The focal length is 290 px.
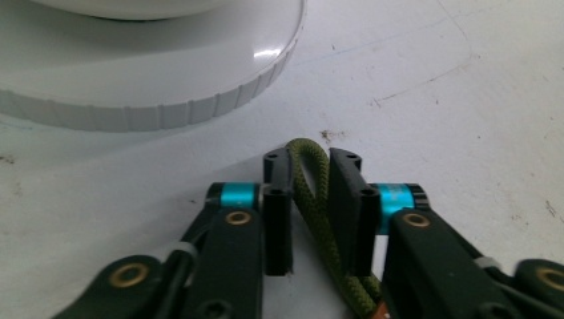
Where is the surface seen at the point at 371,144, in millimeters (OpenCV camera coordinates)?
(44, -8, 141)

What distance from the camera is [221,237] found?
0.201 feet

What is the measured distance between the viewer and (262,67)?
121mm

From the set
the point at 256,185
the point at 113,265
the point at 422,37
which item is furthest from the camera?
the point at 422,37

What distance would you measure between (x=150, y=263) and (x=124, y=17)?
76mm

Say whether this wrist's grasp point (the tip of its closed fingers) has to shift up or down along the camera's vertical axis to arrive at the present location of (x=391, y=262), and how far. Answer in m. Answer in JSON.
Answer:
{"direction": "down", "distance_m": 0.018}

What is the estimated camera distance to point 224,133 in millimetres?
116

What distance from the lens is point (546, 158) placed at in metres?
0.187

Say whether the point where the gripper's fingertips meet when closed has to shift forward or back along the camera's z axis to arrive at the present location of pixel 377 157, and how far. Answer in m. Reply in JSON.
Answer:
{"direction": "forward", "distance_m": 0.025}

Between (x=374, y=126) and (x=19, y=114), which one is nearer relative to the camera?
(x=19, y=114)

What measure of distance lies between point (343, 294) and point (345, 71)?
111 millimetres

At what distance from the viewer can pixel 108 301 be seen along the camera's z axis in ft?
0.161

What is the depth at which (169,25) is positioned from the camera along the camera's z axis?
0.108 metres

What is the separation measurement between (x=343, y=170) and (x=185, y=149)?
6.0 centimetres

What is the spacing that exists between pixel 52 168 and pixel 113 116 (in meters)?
0.024

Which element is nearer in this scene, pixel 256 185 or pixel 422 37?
pixel 256 185

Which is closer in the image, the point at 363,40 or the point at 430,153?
the point at 430,153

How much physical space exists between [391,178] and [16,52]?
14.8cm

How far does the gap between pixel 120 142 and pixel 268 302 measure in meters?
0.075

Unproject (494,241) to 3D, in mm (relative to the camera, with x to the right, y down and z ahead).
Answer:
(106, 41, 143)

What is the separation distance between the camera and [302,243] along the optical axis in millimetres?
100

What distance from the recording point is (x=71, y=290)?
0.264ft

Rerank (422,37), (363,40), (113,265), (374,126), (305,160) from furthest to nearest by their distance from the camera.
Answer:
(422,37)
(363,40)
(374,126)
(305,160)
(113,265)

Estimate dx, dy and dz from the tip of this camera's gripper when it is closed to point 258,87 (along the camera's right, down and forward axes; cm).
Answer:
(-2.0, -3.9, 1.1)

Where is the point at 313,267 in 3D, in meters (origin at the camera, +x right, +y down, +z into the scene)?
(0.011, 0.040, 0.107)

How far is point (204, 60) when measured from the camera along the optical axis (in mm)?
110

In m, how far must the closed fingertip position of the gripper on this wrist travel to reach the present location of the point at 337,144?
0.030
